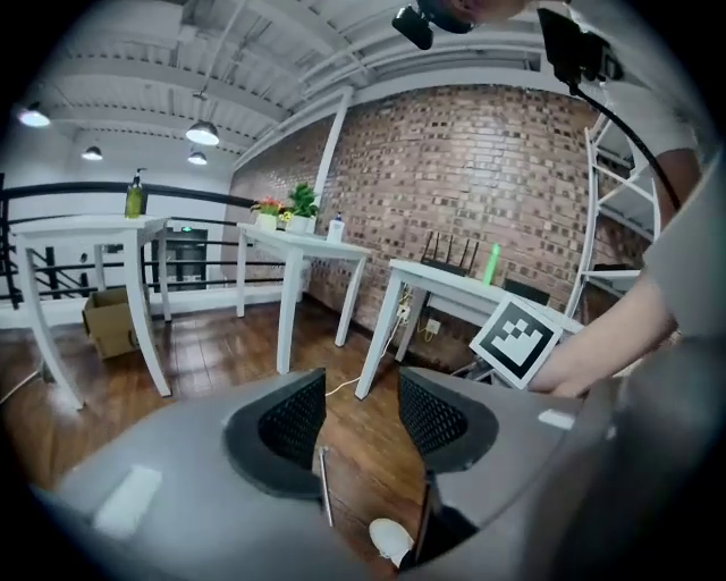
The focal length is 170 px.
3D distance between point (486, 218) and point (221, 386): 1729 mm
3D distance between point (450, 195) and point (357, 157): 981 mm
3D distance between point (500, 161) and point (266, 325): 2034 mm
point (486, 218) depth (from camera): 881 mm
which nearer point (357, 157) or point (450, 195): point (450, 195)
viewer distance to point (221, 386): 629 mm
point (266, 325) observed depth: 1238 mm
